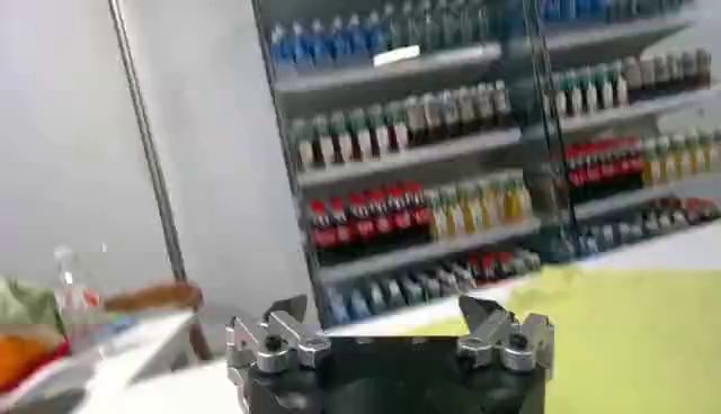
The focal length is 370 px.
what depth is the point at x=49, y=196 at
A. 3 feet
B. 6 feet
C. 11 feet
B
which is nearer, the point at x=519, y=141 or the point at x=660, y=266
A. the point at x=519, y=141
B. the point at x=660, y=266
B
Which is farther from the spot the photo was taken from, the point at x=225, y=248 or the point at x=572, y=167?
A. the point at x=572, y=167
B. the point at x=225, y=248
B
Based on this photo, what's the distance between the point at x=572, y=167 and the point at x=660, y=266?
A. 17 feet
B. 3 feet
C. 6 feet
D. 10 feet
B
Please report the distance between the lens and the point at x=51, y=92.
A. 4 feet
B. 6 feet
B
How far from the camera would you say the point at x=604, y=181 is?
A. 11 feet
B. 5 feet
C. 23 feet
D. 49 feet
B
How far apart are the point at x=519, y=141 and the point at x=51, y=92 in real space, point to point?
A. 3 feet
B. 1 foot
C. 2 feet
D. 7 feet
D
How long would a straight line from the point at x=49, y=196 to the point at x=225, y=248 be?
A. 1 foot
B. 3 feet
B
